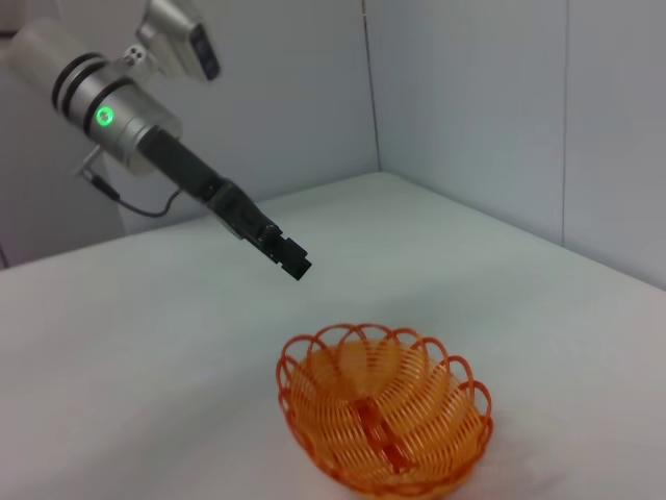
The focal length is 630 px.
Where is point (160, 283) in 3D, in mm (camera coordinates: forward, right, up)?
(696, -197, -36)

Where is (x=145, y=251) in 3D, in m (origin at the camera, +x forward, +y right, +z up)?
(0.790, -0.243, 0.000)

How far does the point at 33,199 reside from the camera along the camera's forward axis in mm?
1108

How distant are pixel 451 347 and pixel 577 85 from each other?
0.893ft

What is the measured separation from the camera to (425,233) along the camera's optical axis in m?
0.723

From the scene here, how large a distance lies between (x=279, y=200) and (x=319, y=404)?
50.4cm

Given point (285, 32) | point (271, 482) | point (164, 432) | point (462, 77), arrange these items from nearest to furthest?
point (271, 482), point (164, 432), point (462, 77), point (285, 32)

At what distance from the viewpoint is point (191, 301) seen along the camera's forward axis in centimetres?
64.5

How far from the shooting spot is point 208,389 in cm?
49.9

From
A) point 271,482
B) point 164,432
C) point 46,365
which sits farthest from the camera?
point 46,365

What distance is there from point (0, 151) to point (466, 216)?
79.0cm

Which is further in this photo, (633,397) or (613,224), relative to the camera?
(613,224)

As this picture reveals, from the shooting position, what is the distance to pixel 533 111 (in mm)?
643

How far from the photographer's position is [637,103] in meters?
0.529

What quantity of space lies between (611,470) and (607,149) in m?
0.309

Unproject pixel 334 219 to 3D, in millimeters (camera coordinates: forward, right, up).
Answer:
(805, -7, 41)

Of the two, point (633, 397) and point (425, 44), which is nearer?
point (633, 397)

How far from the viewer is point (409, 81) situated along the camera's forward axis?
0.833m

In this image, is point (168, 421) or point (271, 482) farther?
point (168, 421)

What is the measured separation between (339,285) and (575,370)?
0.817 ft

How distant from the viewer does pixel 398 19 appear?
815 mm

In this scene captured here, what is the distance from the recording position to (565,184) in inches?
24.82

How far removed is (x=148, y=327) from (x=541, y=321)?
360 millimetres
